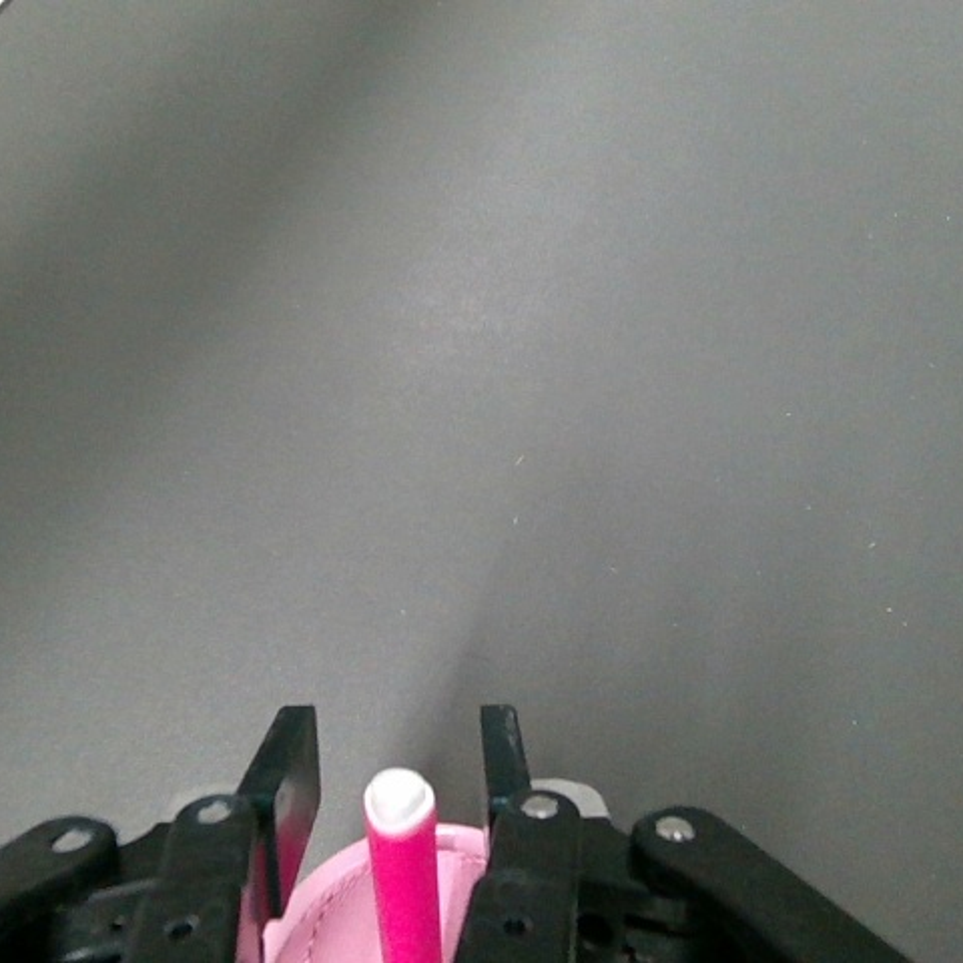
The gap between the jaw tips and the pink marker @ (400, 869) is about 2.3 centimetres.
